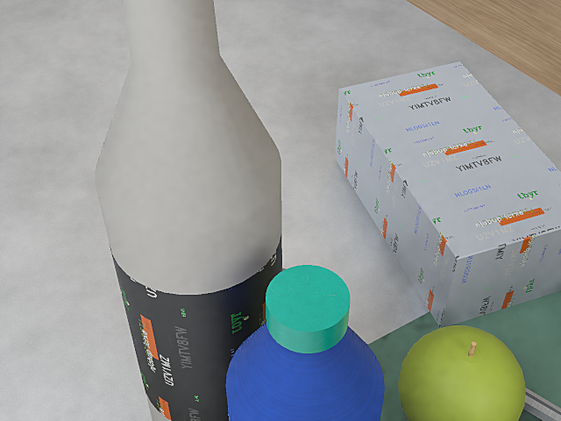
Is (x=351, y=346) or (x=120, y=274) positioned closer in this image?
(x=351, y=346)

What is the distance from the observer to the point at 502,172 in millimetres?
484

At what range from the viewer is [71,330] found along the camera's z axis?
1.584 ft

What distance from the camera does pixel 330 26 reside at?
28.68 inches

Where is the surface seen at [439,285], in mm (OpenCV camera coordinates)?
(97, 46, 466)

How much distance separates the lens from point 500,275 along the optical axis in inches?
18.22

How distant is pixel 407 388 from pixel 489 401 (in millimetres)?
43

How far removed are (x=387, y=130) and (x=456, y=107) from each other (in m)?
0.056

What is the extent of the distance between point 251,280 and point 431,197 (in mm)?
185

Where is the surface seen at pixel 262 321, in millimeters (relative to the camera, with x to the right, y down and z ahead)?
(-8, 50, 347)

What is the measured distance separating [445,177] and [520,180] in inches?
1.82

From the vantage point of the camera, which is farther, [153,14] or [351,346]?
[351,346]

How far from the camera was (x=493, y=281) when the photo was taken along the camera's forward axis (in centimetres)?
46.4

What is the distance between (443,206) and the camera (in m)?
0.463

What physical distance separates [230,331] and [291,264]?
0.188 meters

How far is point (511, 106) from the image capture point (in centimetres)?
64.1

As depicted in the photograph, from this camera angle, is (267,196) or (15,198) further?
(15,198)

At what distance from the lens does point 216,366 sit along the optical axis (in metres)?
0.350

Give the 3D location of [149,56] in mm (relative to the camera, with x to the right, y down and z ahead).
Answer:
(-44, -52, 258)

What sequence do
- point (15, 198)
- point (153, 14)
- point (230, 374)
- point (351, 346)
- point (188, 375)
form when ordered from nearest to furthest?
point (153, 14)
point (351, 346)
point (230, 374)
point (188, 375)
point (15, 198)

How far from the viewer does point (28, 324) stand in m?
0.486

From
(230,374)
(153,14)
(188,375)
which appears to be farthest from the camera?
(188,375)

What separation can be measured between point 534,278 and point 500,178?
0.216 ft
